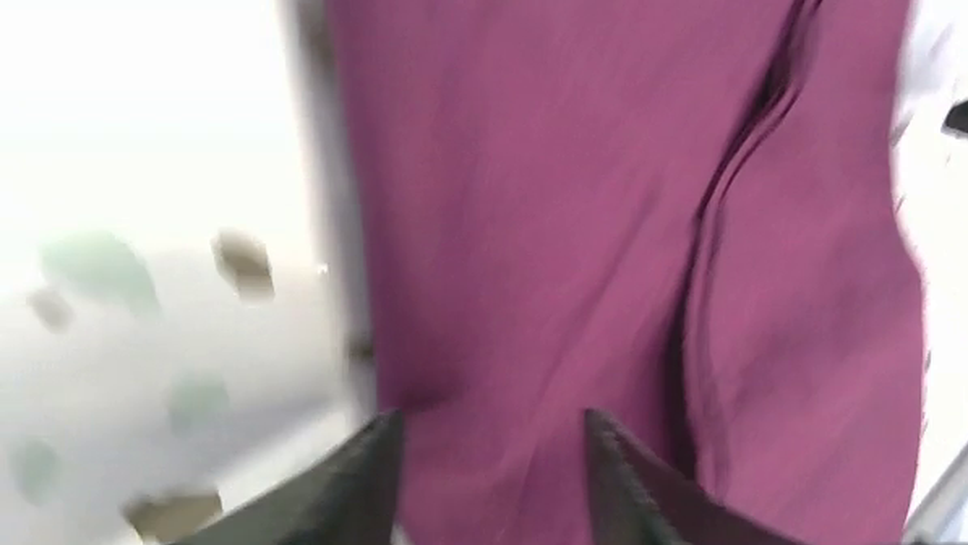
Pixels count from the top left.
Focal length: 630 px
Q: How far from the camera would you say the fabric at pixel (553, 80) is? Measure in centimeters.
A: 16.7 cm
Q: I'm aiming for the fabric at pixel (553, 80): left or right from here?
A: right
